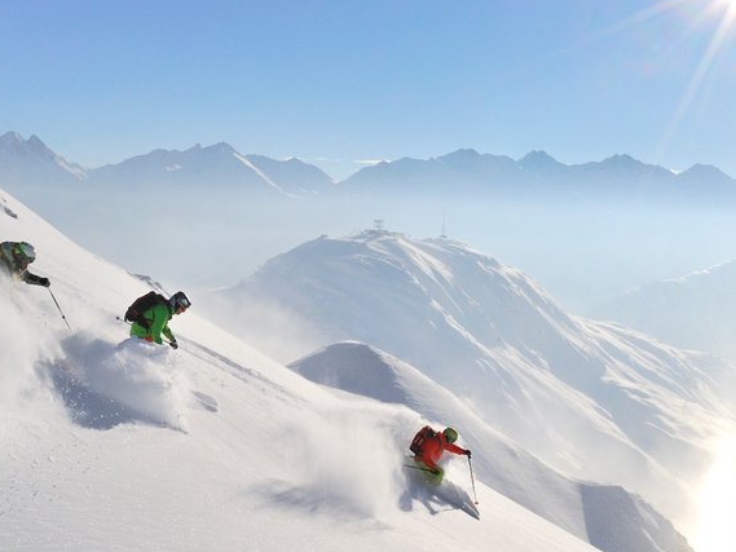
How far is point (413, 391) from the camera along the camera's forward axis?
200ft

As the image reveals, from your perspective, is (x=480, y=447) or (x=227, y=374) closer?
(x=227, y=374)

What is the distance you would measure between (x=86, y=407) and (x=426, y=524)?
5857 mm

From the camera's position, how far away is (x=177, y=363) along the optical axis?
1306cm

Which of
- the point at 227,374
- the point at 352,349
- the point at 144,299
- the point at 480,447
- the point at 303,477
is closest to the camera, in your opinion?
the point at 303,477

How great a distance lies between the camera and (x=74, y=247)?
33.9 metres

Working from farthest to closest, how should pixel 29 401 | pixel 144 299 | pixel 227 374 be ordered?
1. pixel 227 374
2. pixel 144 299
3. pixel 29 401

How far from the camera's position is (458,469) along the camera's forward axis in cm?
2062

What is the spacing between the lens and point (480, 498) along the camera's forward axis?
56.5ft

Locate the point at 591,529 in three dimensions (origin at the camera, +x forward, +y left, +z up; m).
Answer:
(52.59, -17.62, -20.16)

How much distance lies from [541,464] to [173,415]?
56074 millimetres

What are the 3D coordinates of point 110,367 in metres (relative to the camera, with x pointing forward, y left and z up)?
(10.35, 4.29, -1.53)

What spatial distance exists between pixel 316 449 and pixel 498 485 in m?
41.3

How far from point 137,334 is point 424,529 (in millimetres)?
6522

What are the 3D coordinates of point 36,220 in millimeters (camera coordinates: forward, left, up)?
(39135, 21024, 3527)

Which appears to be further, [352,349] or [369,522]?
[352,349]

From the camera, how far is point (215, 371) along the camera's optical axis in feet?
51.1

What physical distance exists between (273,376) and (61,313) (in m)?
9.91

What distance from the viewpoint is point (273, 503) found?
858cm

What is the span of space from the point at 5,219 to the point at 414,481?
24489mm

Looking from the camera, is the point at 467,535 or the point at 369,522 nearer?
the point at 369,522

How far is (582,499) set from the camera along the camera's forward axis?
184ft

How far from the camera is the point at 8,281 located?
1182 cm
